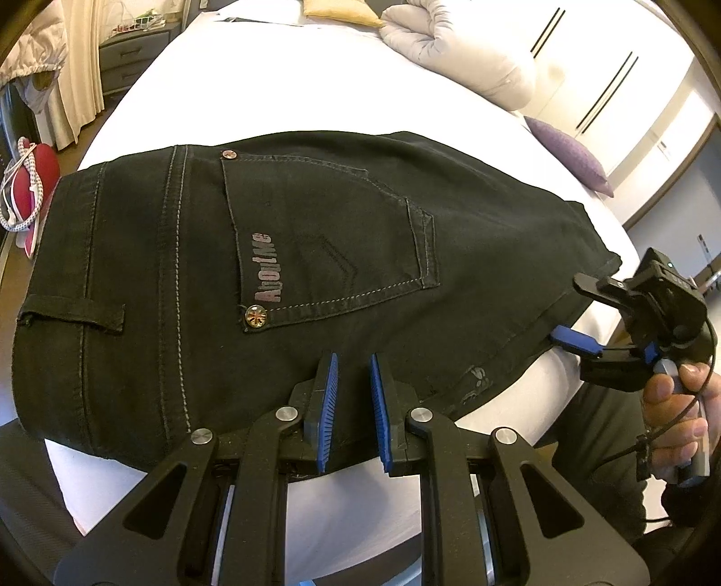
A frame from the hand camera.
### what depth is the point at (171, 135) at
(Unit: centimetres) No need to be exact. Return JSON.
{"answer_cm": 22}

### Which has the larger distance to the camera, the point at (311, 397) or the point at (436, 110)? Return JSON.
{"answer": "point at (436, 110)"}

### Which sits closer to the camera, the point at (390, 388) or the white bed at (280, 81), in this frame? Return JSON.
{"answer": "point at (390, 388)"}

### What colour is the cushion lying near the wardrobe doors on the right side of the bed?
The cushion is purple.

### I need to know which is nearer the camera, the point at (406, 299) or the point at (487, 250). Return JSON.
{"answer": "point at (406, 299)"}

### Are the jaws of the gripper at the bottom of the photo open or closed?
Open

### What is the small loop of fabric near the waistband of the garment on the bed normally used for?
Holding a belt in place

